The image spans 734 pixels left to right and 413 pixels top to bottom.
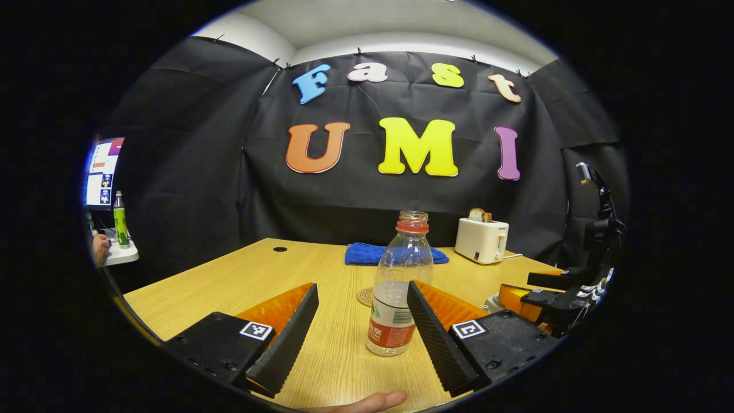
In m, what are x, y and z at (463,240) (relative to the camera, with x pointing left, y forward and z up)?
(-0.368, 0.618, -0.128)

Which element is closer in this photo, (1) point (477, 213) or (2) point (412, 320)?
(2) point (412, 320)

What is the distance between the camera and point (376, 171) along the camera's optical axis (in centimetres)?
69.4

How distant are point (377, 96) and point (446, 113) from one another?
33.6 cm

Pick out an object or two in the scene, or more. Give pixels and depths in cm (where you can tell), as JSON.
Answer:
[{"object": "water bottle", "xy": [399, 287]}, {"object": "blue cloth", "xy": [367, 254], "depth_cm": 56.3}, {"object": "coaster", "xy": [365, 296], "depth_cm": 33.1}]

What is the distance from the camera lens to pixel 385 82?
69.5cm

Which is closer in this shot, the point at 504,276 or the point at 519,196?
the point at 504,276

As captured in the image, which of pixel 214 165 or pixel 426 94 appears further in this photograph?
pixel 426 94

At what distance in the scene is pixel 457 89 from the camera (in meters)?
0.686

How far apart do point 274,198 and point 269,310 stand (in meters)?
0.736

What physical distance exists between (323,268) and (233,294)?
26.0cm

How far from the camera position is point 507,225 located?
0.470 m

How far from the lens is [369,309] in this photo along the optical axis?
0.943 ft

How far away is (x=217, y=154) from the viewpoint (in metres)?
0.575

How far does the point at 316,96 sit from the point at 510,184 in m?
1.057

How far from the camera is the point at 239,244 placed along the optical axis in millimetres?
711

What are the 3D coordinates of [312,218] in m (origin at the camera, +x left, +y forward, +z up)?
(0.218, 0.730, -0.034)

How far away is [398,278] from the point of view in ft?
0.487
